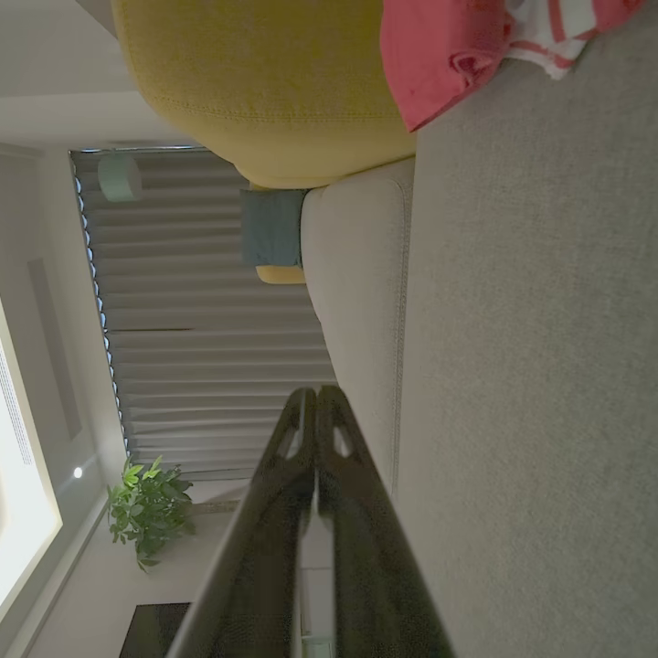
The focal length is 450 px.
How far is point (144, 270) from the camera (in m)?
3.745
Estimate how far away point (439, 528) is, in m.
0.326
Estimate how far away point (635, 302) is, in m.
0.143
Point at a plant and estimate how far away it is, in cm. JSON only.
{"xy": [148, 508], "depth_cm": 348.9}
